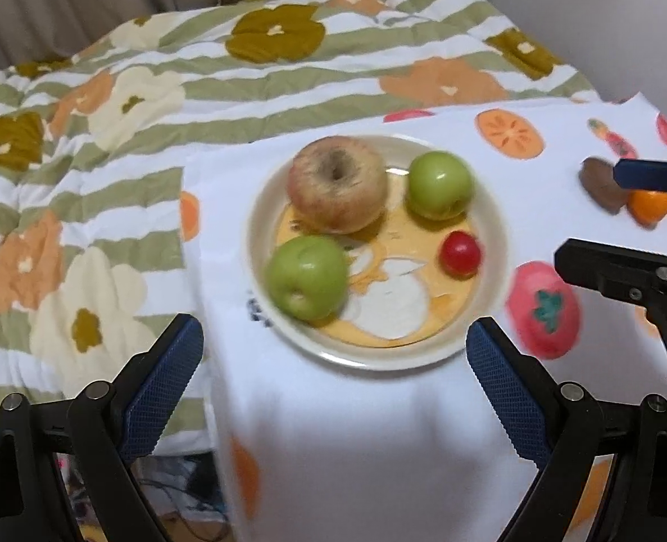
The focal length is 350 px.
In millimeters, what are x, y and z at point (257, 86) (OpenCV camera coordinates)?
(-163, -385, 643)

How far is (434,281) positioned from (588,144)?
0.985 ft

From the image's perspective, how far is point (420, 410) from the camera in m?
0.210

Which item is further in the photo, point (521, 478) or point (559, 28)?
point (559, 28)

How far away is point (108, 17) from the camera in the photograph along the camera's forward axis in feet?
2.492

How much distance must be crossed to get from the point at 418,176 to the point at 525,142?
0.185 meters

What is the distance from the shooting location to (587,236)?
264mm

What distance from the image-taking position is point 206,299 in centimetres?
24.2

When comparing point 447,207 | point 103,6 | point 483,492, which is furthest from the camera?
point 103,6

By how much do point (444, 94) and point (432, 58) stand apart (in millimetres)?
134

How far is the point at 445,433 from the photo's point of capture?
0.664 feet

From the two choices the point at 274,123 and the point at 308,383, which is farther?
the point at 274,123

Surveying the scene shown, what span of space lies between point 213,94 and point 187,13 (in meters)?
0.459

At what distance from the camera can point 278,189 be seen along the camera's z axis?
0.262 meters

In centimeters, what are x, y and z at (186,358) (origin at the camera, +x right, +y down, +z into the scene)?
(-4.7, 2.9, 10.1)

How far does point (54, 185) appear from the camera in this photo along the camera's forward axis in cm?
54.0

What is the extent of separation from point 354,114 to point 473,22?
0.613 m

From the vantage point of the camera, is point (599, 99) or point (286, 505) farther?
point (599, 99)

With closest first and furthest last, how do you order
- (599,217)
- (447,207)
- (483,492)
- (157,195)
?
(483,492)
(447,207)
(599,217)
(157,195)

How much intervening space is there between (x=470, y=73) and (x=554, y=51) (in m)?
0.607

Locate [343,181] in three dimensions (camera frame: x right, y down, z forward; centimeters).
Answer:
(0.6, -5.8, 21.8)

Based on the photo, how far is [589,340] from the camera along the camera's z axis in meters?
0.222

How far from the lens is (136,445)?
6.8 centimetres
